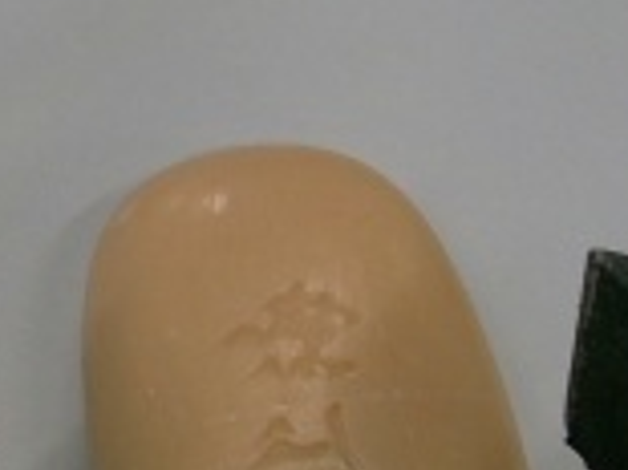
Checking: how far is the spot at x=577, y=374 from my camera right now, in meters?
roughly 0.108m
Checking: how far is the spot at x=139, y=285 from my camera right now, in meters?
roughly 0.125m
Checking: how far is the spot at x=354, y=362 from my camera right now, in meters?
roughly 0.119m
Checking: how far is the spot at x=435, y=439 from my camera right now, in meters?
roughly 0.116m
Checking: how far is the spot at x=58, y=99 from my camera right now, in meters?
roughly 0.165m
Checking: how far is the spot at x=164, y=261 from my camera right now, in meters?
roughly 0.126m
